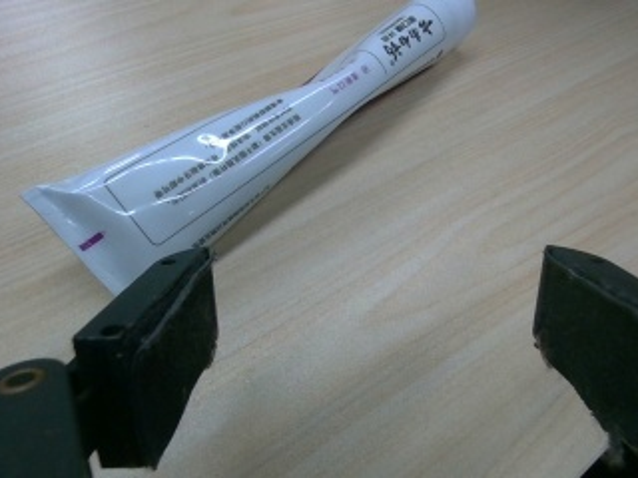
| point [577, 190] vs point [565, 82] farther | point [565, 82] |
| real distance point [577, 190] to point [479, 80] (cm) | 7.2 |
| depth of point [479, 80] (cm) | 20.4 |
| point [104, 82] rearward offset from point [395, 337] (cm) | 6.1 |
